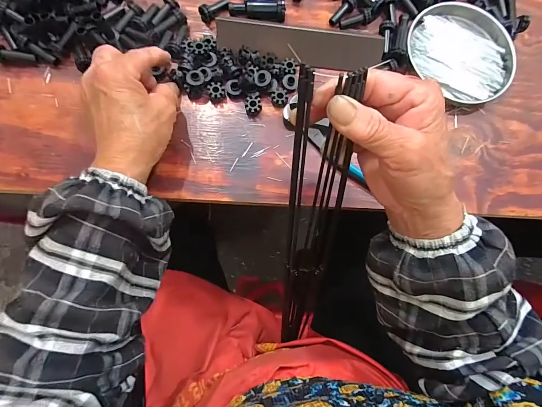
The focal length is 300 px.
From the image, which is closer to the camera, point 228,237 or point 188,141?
point 188,141

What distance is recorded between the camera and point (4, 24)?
13.45 inches

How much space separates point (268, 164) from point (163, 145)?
10.8cm

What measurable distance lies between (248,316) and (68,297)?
0.317 meters

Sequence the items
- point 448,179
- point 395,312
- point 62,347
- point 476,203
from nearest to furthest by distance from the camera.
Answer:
point 448,179 < point 62,347 < point 395,312 < point 476,203

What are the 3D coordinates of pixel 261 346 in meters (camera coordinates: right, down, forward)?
(-0.014, 0.223, 0.474)

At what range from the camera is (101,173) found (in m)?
0.260

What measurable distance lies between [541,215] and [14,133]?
1.921 ft

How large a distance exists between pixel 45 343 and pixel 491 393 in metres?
0.342

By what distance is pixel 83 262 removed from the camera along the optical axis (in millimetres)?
252

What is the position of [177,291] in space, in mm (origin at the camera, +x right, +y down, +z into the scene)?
(-151, 144, 508)

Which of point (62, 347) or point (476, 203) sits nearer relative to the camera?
point (62, 347)

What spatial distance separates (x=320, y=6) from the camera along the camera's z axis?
1.235 feet

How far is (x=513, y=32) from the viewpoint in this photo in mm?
370

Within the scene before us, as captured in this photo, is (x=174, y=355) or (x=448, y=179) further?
(x=174, y=355)

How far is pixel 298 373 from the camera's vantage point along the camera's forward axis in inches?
13.92

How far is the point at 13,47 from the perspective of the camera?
0.348 m

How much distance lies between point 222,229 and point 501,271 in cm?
91.5

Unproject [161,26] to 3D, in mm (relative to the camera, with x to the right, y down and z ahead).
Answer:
(-122, -199, 353)

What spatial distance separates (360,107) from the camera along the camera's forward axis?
189mm

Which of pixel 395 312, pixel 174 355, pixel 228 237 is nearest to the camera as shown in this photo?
pixel 395 312

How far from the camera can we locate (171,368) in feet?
1.540

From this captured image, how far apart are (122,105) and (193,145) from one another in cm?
8.7
